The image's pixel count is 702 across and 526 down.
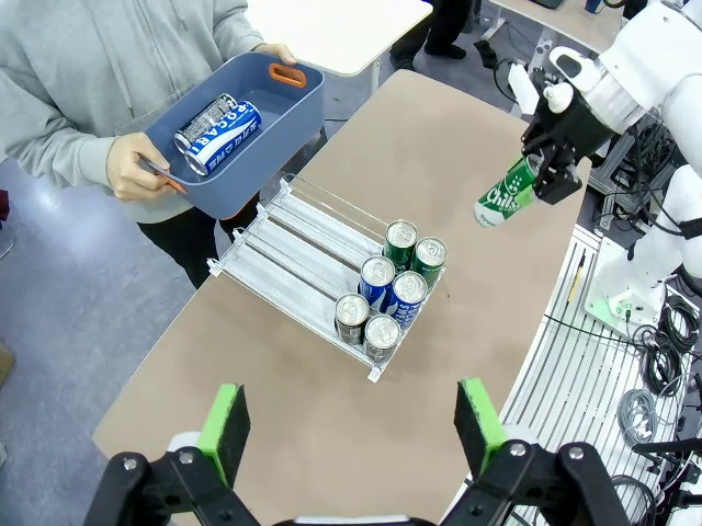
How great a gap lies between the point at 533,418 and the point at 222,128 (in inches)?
32.54

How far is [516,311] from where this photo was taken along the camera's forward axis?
0.715 m

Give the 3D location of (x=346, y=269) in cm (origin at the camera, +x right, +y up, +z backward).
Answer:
(-1.4, -0.6, -74.2)

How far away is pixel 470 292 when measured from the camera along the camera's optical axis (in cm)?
73.2

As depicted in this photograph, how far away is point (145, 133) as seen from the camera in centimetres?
52.8

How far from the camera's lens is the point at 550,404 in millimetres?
762

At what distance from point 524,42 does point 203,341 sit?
10.706 ft

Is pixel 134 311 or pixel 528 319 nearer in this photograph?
pixel 528 319

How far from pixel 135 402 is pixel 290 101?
2.037 feet

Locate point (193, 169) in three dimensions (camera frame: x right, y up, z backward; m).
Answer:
(-0.254, 0.153, -0.582)

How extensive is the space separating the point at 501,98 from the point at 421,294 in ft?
7.326

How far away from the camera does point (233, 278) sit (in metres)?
0.737

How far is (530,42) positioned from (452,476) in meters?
3.301

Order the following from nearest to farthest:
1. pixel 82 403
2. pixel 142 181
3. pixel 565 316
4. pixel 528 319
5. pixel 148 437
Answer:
pixel 142 181, pixel 148 437, pixel 528 319, pixel 565 316, pixel 82 403

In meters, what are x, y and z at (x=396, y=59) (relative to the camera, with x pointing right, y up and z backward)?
(0.281, 1.340, -2.323)

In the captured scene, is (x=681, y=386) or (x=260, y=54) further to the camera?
(x=681, y=386)

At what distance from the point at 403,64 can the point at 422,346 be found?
2.222 m

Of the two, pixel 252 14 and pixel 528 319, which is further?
pixel 252 14

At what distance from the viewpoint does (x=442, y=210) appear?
812mm

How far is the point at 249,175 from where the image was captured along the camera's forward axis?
1.848 feet

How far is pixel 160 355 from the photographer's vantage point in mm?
667

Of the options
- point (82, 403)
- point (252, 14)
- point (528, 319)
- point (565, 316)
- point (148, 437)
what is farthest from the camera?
point (82, 403)

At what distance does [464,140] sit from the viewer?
906mm
